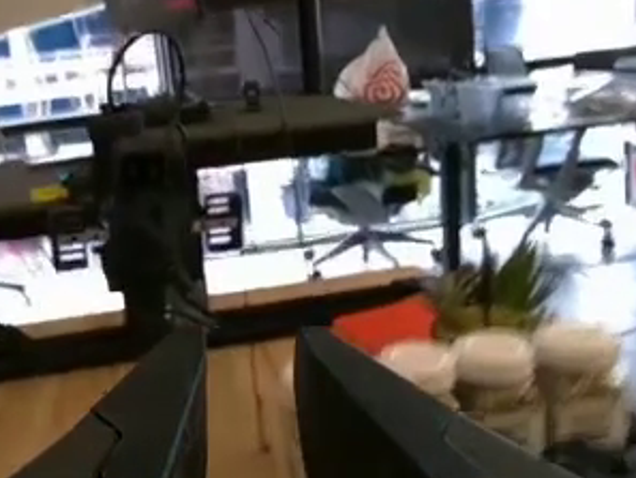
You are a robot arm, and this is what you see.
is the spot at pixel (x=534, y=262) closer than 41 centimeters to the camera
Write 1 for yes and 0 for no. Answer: 0
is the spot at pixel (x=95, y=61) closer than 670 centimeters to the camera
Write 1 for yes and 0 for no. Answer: 1
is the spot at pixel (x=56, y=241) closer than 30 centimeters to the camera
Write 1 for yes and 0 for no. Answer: 0
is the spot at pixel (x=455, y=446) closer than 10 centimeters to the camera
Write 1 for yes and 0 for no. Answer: 1
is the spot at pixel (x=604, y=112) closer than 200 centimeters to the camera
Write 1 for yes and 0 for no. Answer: 0
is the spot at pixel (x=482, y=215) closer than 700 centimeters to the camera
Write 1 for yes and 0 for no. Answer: 1
